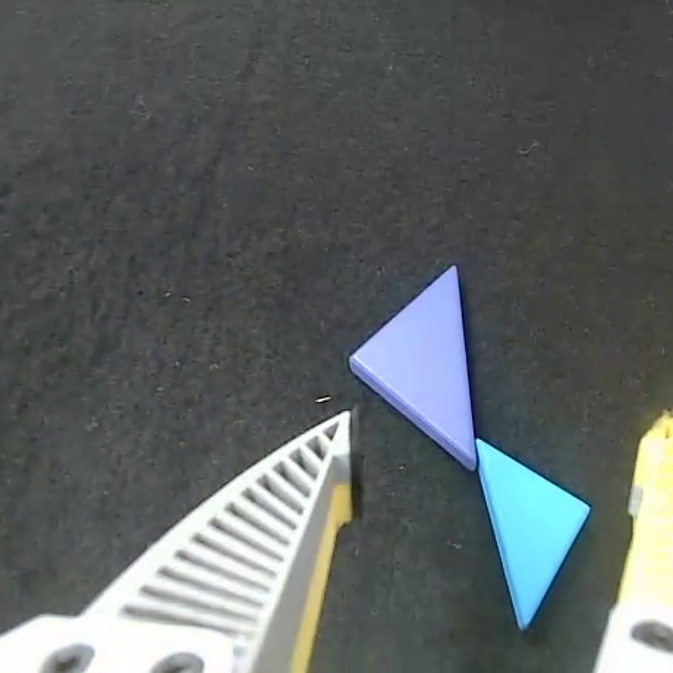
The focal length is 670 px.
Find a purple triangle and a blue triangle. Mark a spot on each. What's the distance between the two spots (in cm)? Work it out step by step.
Purple triangle: at (431, 368), depth: about 19.5 cm
Blue triangle: at (530, 525), depth: about 17.2 cm
Offset across the image: about 4.5 cm
Depth offset = 19.5 - 17.2 = 2.3 cm
Straight-line distance = sqrt(offset across the image^2 + depth offset^2) = sqrt(4.5^2 + 2.3^2) = 5.1 cm
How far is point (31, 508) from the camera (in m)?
0.184
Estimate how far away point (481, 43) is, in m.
0.280
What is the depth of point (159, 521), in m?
0.181
